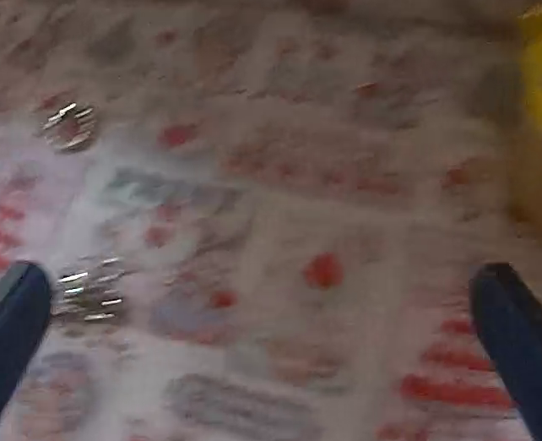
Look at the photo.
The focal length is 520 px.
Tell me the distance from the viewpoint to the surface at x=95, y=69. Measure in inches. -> around 8.6 in
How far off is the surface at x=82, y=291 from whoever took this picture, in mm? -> around 168 mm
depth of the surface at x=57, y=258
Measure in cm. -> around 17.4 cm
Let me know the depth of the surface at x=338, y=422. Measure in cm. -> around 13.8 cm
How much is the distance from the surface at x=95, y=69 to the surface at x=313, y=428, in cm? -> around 17.5 cm
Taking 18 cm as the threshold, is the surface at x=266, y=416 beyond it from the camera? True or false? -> false
